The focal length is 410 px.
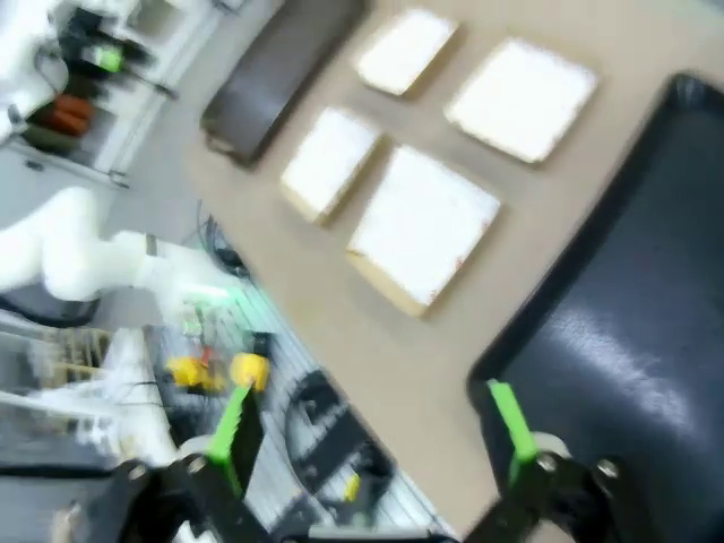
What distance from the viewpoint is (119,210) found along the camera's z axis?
351.8 cm

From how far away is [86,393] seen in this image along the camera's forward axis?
90.5 centimetres

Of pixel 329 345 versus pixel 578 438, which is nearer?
pixel 578 438

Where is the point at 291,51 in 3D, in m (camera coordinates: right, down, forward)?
(-0.136, -0.434, 0.684)

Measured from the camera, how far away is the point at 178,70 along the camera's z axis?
3.317m

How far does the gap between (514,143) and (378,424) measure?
329mm

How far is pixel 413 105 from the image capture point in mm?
485

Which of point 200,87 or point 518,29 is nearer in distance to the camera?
point 518,29

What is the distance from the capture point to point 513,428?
103 millimetres

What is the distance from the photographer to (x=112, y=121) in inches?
126.36

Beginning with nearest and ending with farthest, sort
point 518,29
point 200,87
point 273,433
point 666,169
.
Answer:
1. point 666,169
2. point 518,29
3. point 273,433
4. point 200,87

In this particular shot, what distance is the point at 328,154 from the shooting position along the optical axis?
0.527 meters

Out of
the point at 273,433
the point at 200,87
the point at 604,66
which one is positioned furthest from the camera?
the point at 200,87

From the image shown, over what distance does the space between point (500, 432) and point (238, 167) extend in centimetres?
68.1

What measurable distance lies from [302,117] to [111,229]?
3833mm

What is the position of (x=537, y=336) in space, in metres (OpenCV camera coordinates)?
(0.154, 0.049, 0.338)

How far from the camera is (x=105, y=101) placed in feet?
9.995

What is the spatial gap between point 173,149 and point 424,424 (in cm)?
329.9

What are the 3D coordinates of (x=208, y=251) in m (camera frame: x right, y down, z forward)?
(-0.347, -0.066, 0.876)

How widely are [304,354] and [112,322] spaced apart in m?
3.110

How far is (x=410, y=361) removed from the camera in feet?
1.362

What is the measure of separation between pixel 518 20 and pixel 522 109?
15.0 centimetres
